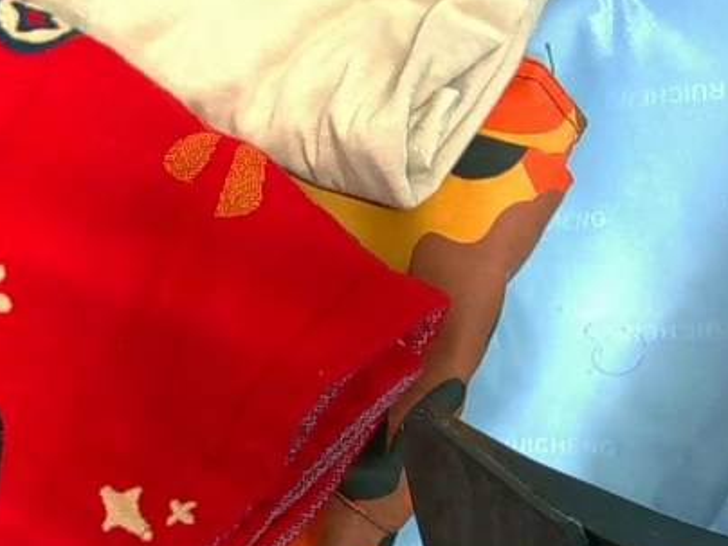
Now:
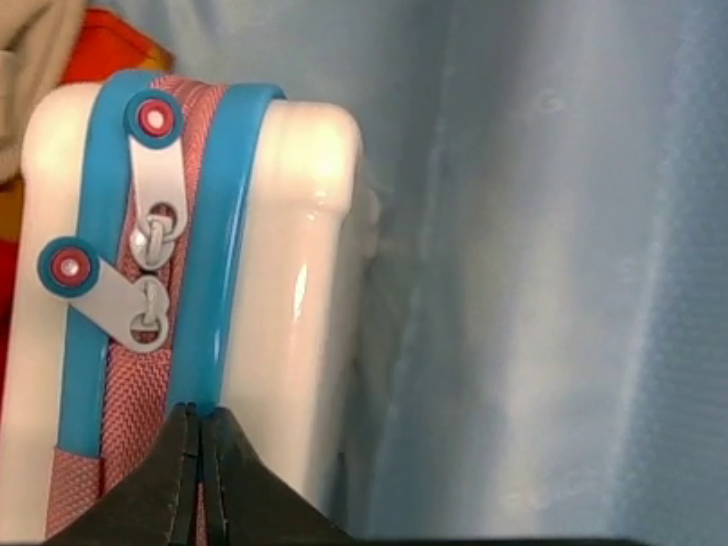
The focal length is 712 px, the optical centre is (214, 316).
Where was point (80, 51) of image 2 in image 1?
[506, 98]
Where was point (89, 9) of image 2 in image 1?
[525, 59]
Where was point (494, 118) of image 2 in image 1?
out of view
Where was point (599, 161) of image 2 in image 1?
out of view
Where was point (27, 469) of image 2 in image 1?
hidden
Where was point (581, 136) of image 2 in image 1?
out of view
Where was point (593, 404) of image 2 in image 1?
out of view
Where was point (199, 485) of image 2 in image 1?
on the gripper
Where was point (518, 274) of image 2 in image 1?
out of view
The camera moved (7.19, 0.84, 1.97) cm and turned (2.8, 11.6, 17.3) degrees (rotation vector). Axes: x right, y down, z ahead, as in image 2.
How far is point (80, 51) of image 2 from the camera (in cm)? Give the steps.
In image 1: (506, 98)
Lens distortion: small
Corrected for the turn = (506, 98) rotated by (-2.8, -11.6, -17.3) degrees = (281, 94)
Disparity in x = 281 - 80 = 201 px
Pixels from centre = 281 - 214 = 67 px
Depth = (focal length * move right - pixels from centre * move ahead) / disparity = (712 * 7.19 - 67 * 1.97) / 201 = (5119.28 - 131.99) / 201 = 4987.29 / 201 = 24.8 cm
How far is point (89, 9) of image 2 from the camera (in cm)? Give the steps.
In image 1: (525, 59)
Lens distortion: small
Corrected for the turn = (525, 59) rotated by (-2.8, -11.6, -17.3) degrees = (286, 56)
Disparity in x = 286 - 89 = 197 px
Pixels from centre = 286 - 214 = 72 px
Depth = (focal length * move right - pixels from centre * move ahead) / disparity = (712 * 7.19 - 72 * 1.97) / 197 = (5119.28 - 141.84) / 197 = 4977.44 / 197 = 25.3 cm
